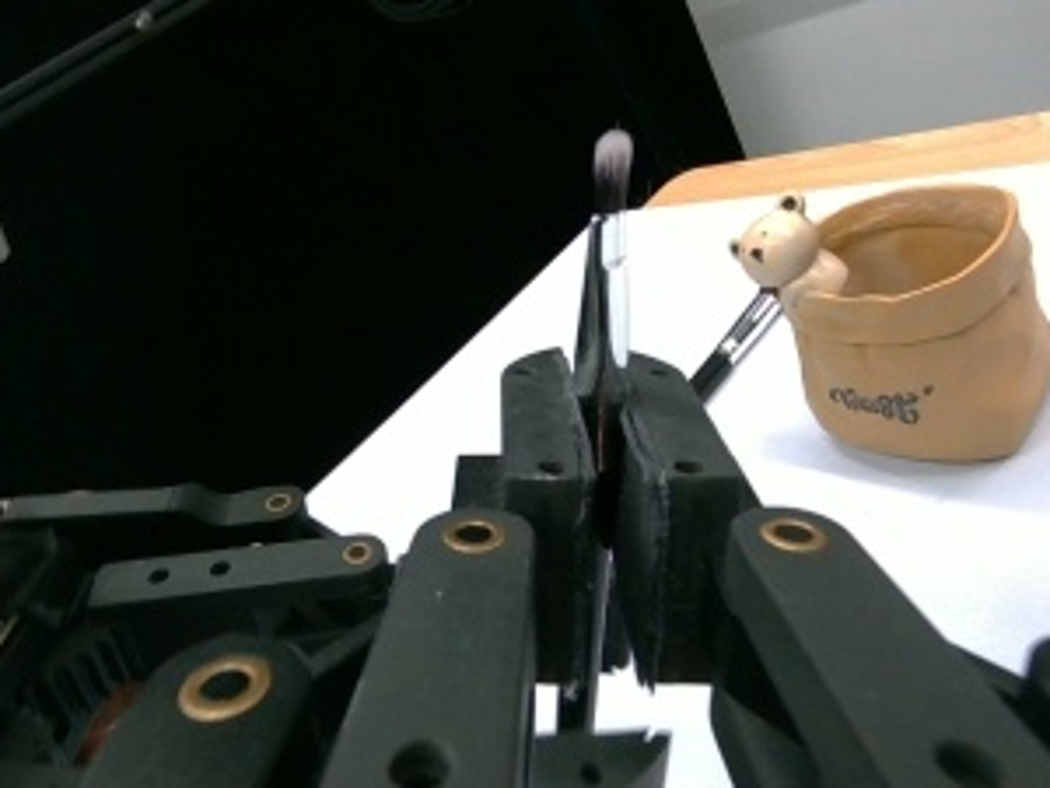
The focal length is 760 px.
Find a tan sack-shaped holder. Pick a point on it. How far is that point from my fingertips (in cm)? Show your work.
Where the fingertips would meet: at (580, 410), depth ≈ 11.2 cm
Tan sack-shaped holder: at (925, 344), depth ≈ 24.0 cm
Forward = object depth − fingertip depth = 24.0 − 11.2 = 12.8 cm
Right of the fingertips ≈ 12.0 cm
Down from the fingertips ≈ -1.3 cm
Total distance = √(forward² + right² + down²) = √(12.8² + 12.0² + (-1.3)²) = 17.6 cm
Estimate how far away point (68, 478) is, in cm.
102.3
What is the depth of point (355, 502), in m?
0.479
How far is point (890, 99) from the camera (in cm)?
143.7
